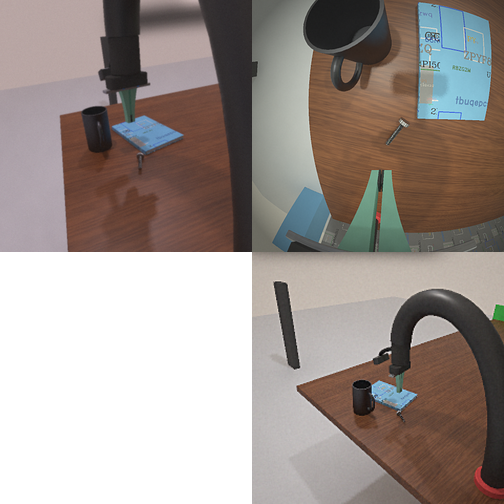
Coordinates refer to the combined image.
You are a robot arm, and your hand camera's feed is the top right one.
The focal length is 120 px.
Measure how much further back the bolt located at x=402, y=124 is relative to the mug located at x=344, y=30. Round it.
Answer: 2 inches.
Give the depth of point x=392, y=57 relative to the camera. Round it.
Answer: 7 inches.
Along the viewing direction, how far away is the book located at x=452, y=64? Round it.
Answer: 6 inches.
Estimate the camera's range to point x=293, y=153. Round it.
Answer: 48 inches.
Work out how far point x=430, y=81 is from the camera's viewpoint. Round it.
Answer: 6 inches.
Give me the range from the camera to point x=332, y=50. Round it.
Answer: 3 inches.
